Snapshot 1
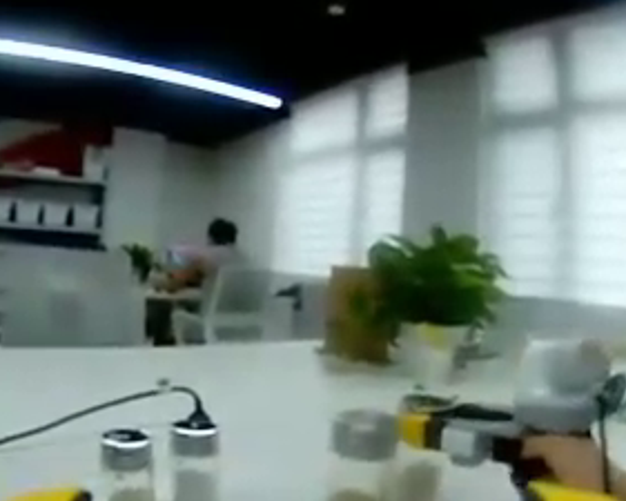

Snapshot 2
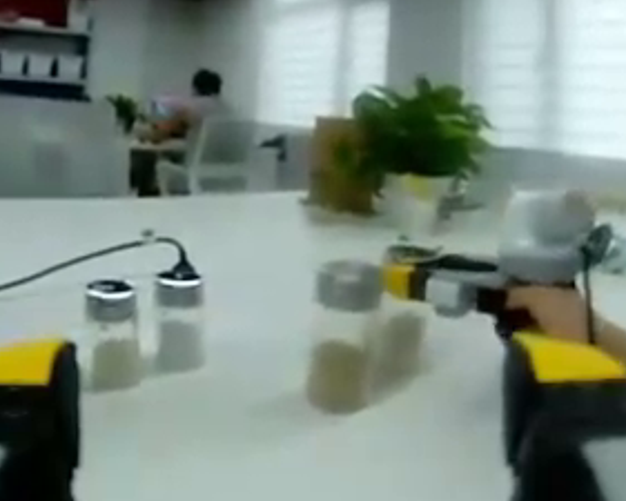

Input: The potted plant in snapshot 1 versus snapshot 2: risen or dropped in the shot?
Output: dropped
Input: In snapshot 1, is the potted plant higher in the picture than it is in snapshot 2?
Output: no
